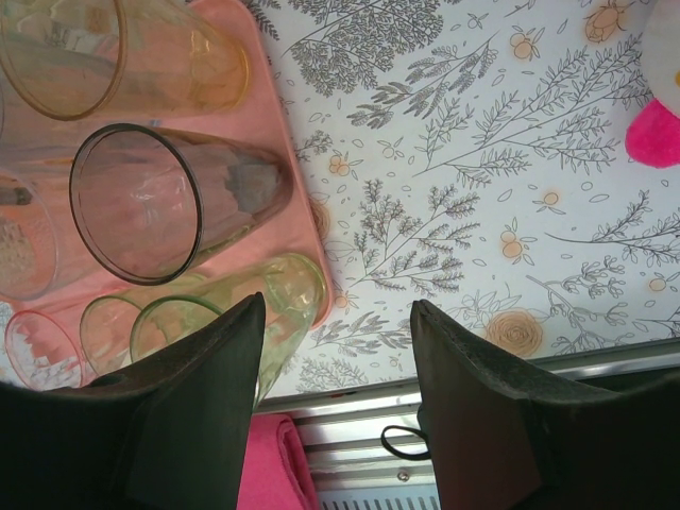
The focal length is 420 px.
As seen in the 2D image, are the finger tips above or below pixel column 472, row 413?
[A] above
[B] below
A
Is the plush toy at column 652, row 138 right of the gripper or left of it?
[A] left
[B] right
B
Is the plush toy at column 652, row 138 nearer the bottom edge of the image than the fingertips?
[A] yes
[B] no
B
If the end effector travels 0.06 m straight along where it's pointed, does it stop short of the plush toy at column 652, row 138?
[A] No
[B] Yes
B
